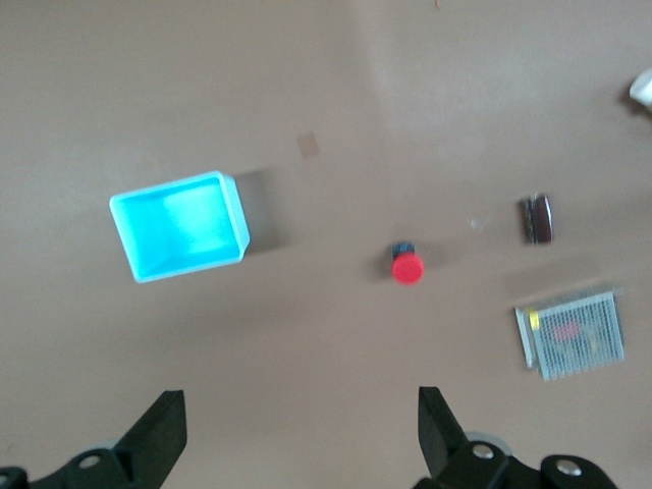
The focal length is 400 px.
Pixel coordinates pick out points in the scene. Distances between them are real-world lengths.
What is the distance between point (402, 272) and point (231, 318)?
0.260m

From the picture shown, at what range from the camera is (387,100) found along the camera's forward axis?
50.0 centimetres

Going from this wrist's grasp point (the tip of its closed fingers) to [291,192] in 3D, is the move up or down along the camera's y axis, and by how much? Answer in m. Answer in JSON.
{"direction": "up", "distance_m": 0.139}

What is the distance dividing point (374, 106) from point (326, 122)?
0.211ft

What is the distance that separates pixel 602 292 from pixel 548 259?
0.247 feet

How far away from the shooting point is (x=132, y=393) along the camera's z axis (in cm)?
60.5

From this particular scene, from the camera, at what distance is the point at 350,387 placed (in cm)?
58.8

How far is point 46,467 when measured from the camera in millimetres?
640

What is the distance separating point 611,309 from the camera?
19.96 inches

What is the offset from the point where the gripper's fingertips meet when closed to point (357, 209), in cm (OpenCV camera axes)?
(4.8, -11.5, 36.8)

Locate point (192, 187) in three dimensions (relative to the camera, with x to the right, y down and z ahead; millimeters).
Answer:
(-183, -81, 525)

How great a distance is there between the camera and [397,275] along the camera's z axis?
1.561 ft

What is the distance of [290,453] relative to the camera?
617 mm

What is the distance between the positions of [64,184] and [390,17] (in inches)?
19.08

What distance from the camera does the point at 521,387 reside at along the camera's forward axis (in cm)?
57.8

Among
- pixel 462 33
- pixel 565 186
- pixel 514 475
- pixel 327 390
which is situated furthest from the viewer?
pixel 327 390

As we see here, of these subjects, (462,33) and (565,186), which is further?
(565,186)

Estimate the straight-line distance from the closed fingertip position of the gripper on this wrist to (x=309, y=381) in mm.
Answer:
446

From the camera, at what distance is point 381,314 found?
1.845 ft

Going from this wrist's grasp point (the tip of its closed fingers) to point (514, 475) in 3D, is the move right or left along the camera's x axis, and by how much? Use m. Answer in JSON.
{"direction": "right", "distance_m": 0.058}

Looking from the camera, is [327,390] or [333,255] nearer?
[333,255]

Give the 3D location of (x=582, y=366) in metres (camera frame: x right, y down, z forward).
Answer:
(0.339, 0.157, 0.524)

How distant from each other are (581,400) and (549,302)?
177 mm

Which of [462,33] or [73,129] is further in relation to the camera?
[73,129]

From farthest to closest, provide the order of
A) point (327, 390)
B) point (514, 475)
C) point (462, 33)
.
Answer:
point (327, 390), point (462, 33), point (514, 475)

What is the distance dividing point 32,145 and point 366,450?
2.138 ft

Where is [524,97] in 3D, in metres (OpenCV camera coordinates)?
(0.245, -0.191, 0.493)
